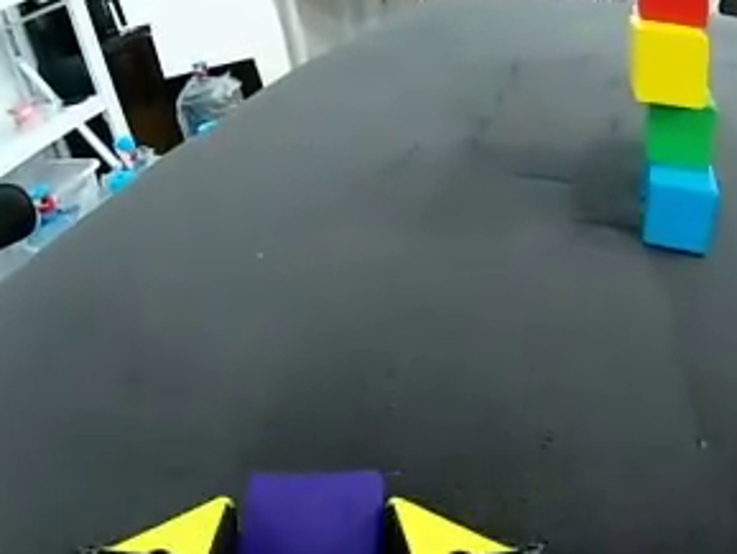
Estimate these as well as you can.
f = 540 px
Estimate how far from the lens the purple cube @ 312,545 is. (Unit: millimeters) approximately 98 mm
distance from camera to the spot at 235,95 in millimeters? approximately 2005 mm
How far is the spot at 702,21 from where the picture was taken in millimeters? approximately 170 mm
